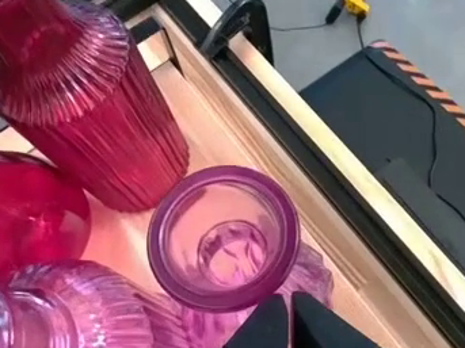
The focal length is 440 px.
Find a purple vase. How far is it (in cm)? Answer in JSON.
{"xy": [231, 256], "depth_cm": 11.7}
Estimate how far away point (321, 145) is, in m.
0.385
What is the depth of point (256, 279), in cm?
11.2
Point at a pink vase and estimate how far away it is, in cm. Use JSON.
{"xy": [75, 94], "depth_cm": 15.4}
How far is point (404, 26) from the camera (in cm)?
142.7
